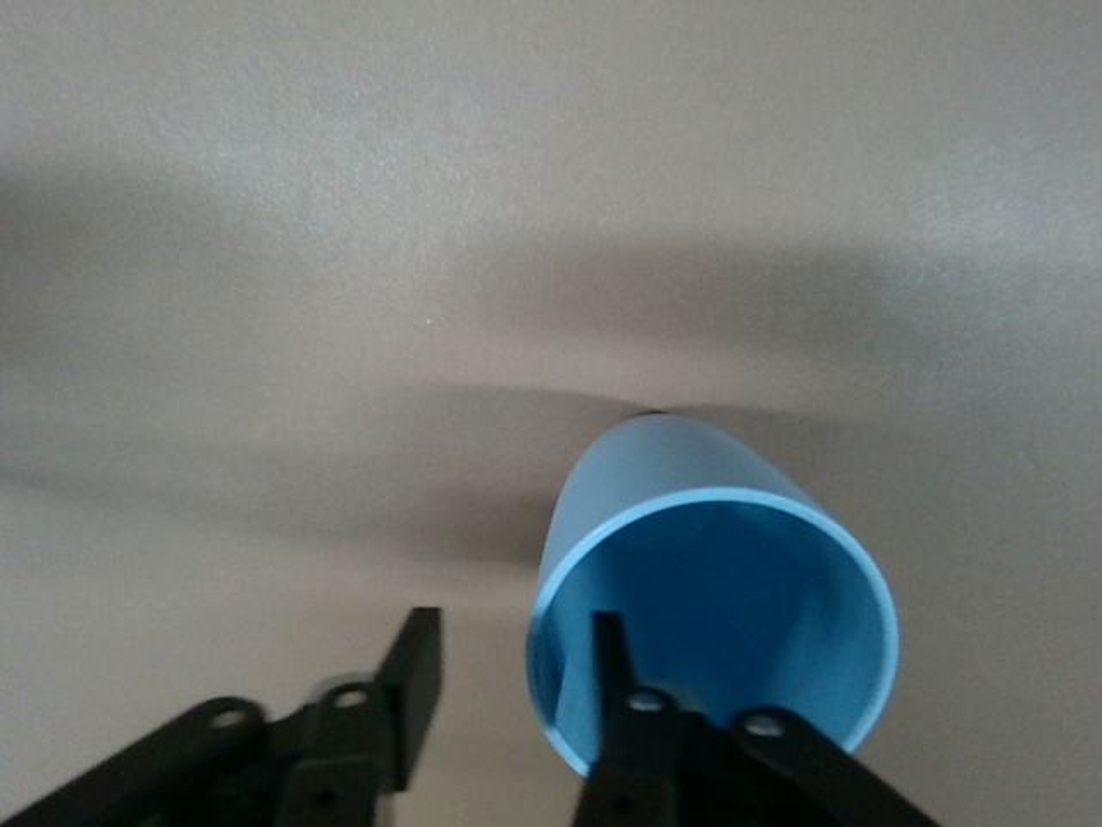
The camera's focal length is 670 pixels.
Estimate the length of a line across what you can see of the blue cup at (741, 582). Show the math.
True size ≈ 6.9 cm
Opposite edges: (536, 600), (876, 571)
Apparent size = √((876 - 536)² + (600 - 571)²) = 341 px
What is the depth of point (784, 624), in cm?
18.1
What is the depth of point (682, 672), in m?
0.189
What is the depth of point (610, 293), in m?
0.223
